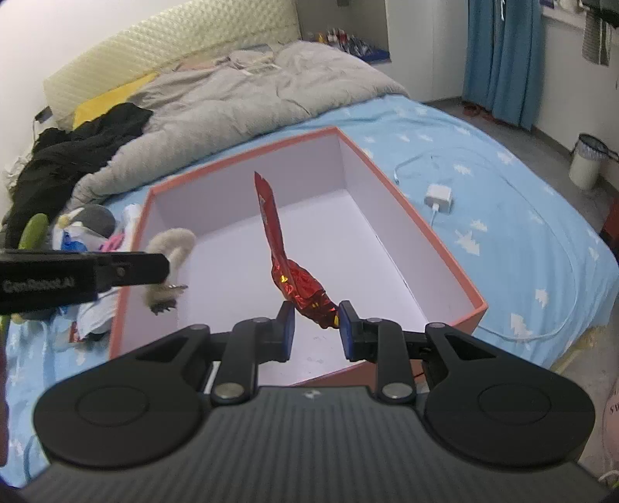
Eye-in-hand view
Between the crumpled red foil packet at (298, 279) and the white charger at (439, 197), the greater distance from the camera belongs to the white charger.
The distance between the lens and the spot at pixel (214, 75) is 93.3 centimeters.
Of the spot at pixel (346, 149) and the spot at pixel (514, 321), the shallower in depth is the spot at pixel (514, 321).
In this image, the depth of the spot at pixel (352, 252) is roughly 38.5 centimeters.
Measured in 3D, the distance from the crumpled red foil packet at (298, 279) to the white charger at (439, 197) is 34.6 centimeters.
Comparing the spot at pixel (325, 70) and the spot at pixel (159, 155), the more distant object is the spot at pixel (325, 70).
